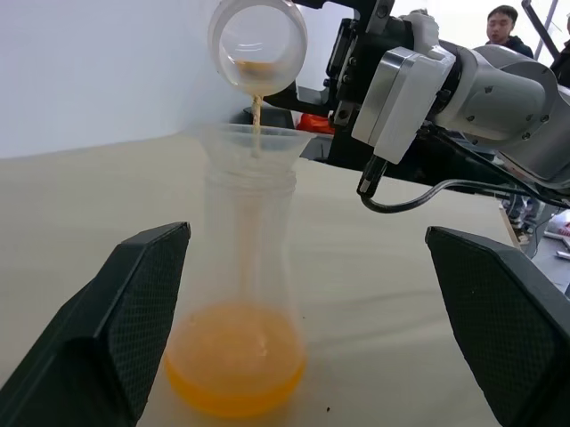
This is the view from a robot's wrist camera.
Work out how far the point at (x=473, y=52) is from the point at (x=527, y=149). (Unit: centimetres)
Around 8.1 cm.

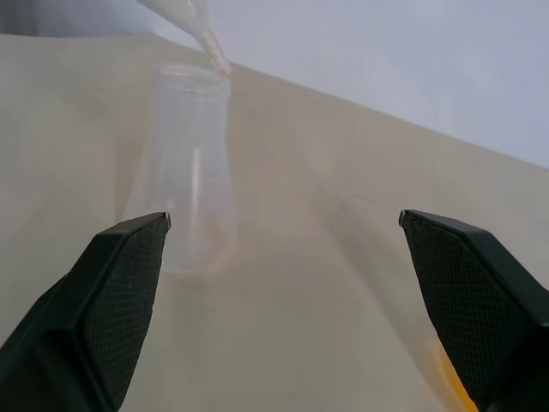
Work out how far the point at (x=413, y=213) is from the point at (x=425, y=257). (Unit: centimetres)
Around 1.4 cm.

